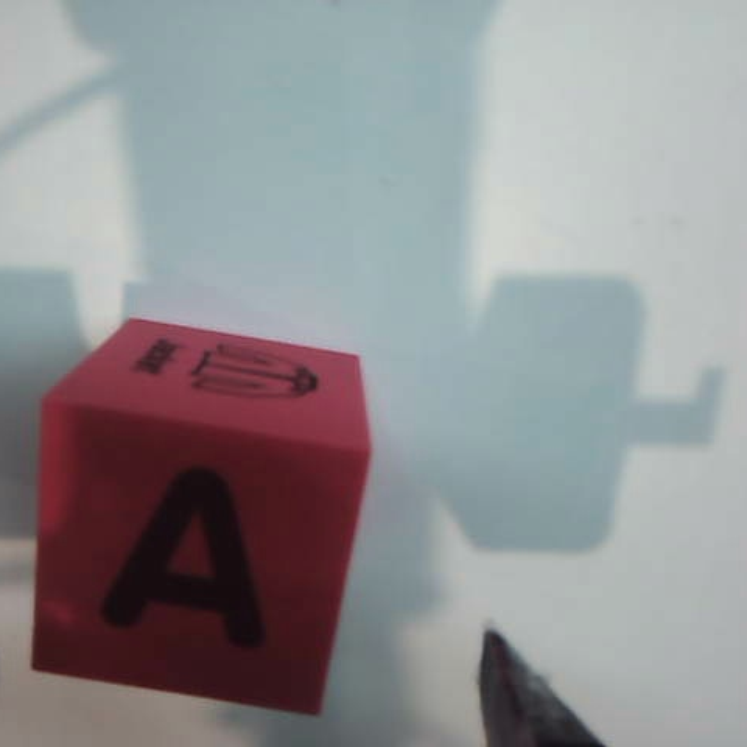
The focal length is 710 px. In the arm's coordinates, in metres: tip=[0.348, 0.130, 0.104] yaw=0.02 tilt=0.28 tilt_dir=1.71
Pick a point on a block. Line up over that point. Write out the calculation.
Block: pixel (203, 455)
Spot straight below the gripper: (250, 569)
Offset right in the picture ≈ -0.007 m
Offset up in the picture ≈ 0.020 m
Picture right, in the arm's axes = (cos(yaw), sin(yaw)) = (cos(0.02), sin(0.02)) = (1.000, 0.020)
Picture up, in the arm's axes = (-sin(yaw), cos(yaw)) = (-0.020, 1.000)
Move = offset right × picture right + offset up × picture up = -0.007 × (1.000, 0.020) + 0.020 × (-0.020, 1.000) = (-0.007, 0.020) m
Goal = tip + move = (0.348, 0.130) + (-0.007, 0.020) = (0.341, 0.150) m
Length of the move = √((-0.007)² + 0.020²) = 0.021 m
Lined up already (within 0.02 m)? 0.021 ≥ 0.02, so no
